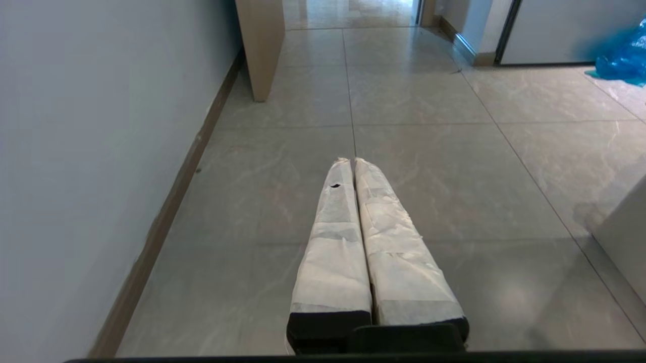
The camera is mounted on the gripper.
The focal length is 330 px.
- What's the z-distance of the surface at 494,97 from the camera?
- 156.5 cm
- Determine the distance from the surface at 385,92 to the surface at 228,165.
- 86.7 cm
- Along the viewing direction, how far away is the surface at 94,15?
- 71.5 cm
- Please report the distance between the lens and the surface at 572,288.
- 85.1 cm
